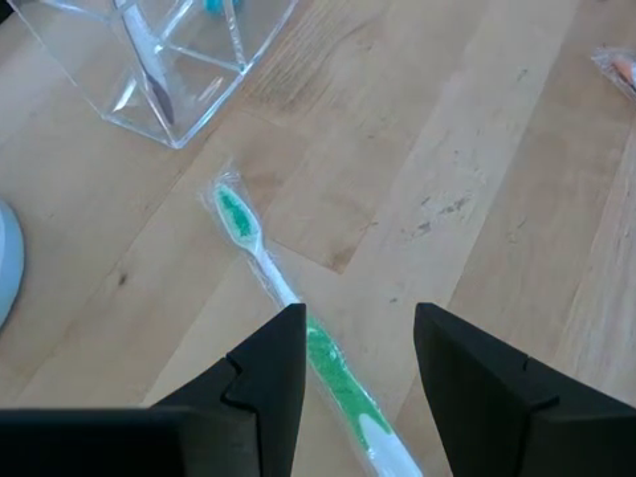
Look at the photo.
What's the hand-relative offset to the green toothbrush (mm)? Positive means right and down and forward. [+15, +69, +22]
